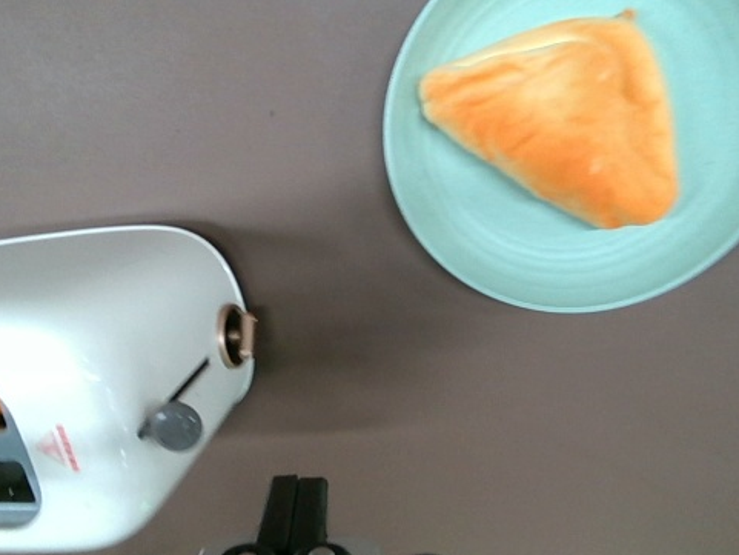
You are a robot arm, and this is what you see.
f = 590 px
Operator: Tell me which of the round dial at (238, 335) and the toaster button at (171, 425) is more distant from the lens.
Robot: The round dial sits farther back.
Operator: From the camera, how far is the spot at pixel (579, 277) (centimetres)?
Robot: I'd say 34.6 cm.
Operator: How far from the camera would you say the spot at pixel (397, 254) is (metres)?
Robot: About 0.369 m.
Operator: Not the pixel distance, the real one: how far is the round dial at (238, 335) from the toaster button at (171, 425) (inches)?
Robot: Around 4.3 in.
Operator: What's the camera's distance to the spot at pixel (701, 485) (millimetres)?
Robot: I'd estimate 391 mm.
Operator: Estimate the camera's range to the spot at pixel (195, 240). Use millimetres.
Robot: It's 363 mm away.
